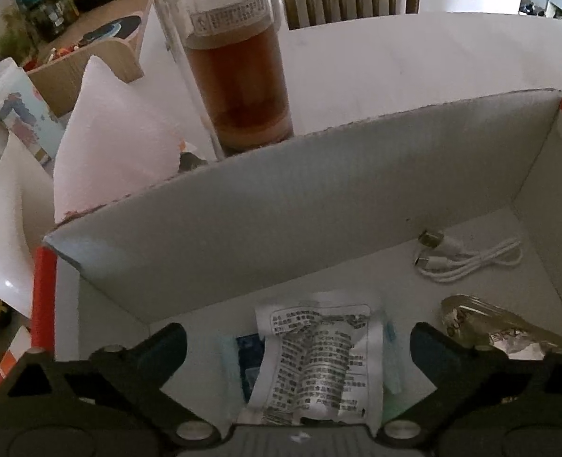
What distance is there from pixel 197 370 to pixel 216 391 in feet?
0.058

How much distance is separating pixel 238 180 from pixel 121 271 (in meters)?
0.078

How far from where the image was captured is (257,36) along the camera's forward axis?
0.519ft

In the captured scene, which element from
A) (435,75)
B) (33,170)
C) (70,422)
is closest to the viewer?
(70,422)

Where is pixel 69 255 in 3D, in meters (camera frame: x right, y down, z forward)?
(-0.099, 0.012, 0.144)

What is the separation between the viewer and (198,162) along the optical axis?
249 mm

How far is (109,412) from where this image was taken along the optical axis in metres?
0.062

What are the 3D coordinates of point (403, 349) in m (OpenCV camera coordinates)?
(0.070, 0.069, 0.185)

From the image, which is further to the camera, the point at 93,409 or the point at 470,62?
the point at 470,62

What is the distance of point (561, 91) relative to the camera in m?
0.133

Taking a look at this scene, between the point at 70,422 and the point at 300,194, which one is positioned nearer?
the point at 70,422

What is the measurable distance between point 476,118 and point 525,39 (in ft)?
1.236

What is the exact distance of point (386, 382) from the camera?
167 millimetres

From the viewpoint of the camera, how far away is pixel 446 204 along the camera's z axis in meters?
0.194

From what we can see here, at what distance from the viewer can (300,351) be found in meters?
0.163

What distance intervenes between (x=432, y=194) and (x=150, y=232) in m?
0.146

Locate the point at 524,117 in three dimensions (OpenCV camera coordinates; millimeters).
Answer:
(125, -59, 144)

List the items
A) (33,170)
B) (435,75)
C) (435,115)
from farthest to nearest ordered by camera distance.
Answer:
(435,75) → (33,170) → (435,115)

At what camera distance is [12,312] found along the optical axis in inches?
9.28

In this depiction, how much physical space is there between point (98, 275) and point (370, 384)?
143mm

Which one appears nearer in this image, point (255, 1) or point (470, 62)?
point (255, 1)

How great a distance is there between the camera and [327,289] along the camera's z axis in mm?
212

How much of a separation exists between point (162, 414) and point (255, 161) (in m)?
0.098
